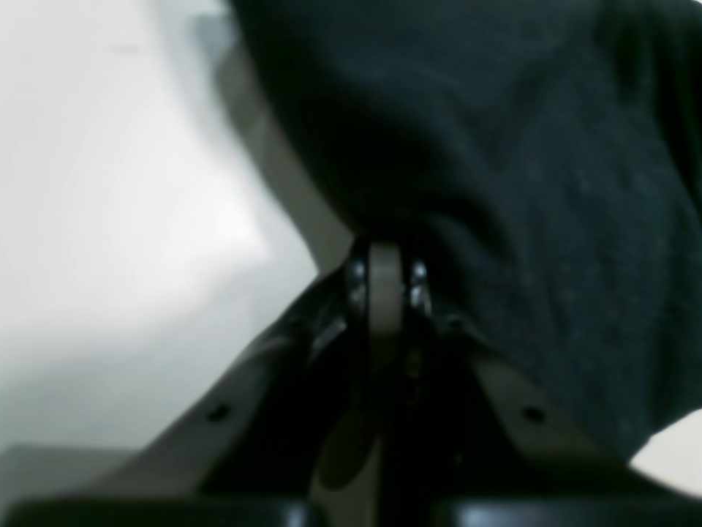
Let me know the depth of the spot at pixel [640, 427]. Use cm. 14.3 cm
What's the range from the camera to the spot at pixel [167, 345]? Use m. 0.104 m
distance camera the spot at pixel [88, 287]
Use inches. 3.9 in
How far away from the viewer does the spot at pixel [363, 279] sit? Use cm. 9.5 cm
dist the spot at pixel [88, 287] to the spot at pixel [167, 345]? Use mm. 23 mm
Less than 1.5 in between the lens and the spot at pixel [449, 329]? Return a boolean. false
